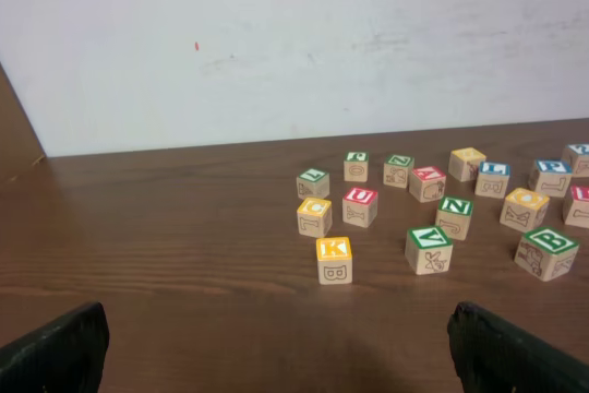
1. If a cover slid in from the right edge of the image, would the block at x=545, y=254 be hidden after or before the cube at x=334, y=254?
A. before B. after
A
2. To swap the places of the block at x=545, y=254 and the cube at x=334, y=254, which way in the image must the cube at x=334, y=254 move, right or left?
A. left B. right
B
